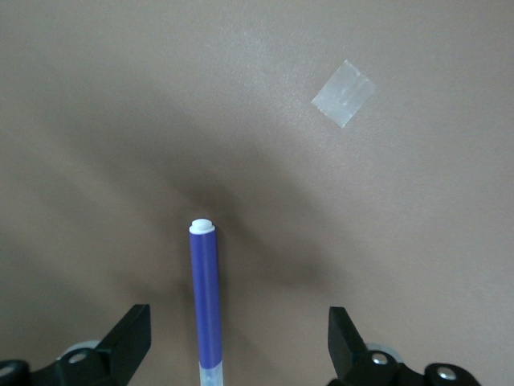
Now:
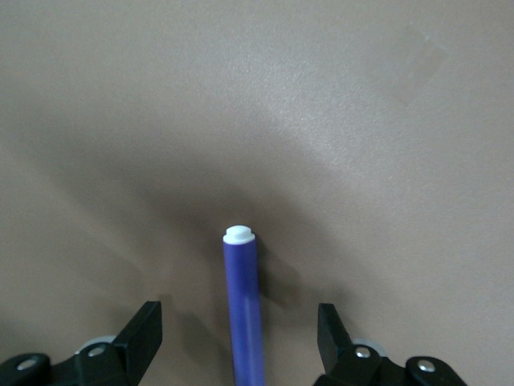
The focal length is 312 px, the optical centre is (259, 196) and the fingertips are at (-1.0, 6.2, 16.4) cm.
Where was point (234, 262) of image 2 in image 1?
[198, 249]
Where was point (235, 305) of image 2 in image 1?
[198, 290]
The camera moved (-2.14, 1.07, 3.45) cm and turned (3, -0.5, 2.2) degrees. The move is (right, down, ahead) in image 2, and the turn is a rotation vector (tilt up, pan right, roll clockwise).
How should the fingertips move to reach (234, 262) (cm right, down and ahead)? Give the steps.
In image 1: (198, 249)
Lens distortion: small
Without the rotation = (198, 249) rotated by (-3, 0.5, -2.2) degrees = (203, 268)
Shift in x = 203 - 234 = -31 px
Pixels from centre = 203 - 259 = -56 px
Depth = (focal length * move right - pixels from centre * move ahead) / shift = (312 * (-2.14) - (-56) * 3.45) / (-31) = (-667.68 - (-193.2)) / (-31) = -474.48 / (-31) = 15.3 cm
Right of the camera = (x - centre x) * depth / focal length = (234 - 259) * 15.3 / 312 = -1.2 cm
Down from the camera = (y - centre y) * depth / focal length = (262 - 196) * 15.3 / 312 = 3.2 cm
Offset = (right, down, depth) - fingertips = (-1.2, 3.2, 15.3) - (-1.0, 6.2, 16.4) = (-0.2, -3.0, -1.1) cm
If I closed now, would that point be between the fingertips? no
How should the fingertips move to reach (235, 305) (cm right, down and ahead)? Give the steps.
In image 1: (198, 290)
Lens distortion: small
Without the rotation = (198, 290) rotated by (-3, 0.5, -2.2) degrees = (204, 310)
Shift in x = 204 - 235 = -31 px
Pixels from centre = 204 - 259 = -55 px
Depth = (focal length * move right - pixels from centre * move ahead) / shift = (312 * (-2.14) - (-55) * 3.45) / (-31) = (-667.68 - (-189.75)) / (-31) = -477.93 / (-31) = 15.4 cm
Right of the camera = (x - centre x) * depth / focal length = (235 - 259) * 15.4 / 312 = -1.2 cm
Down from the camera = (y - centre y) * depth / focal length = (305 - 196) * 15.4 / 312 = 5.4 cm
Offset = (right, down, depth) - fingertips = (-1.2, 5.4, 15.4) - (-1.0, 6.2, 16.4) = (-0.2, -0.8, -1.0) cm
If I closed now, would that point be between the fingertips? yes
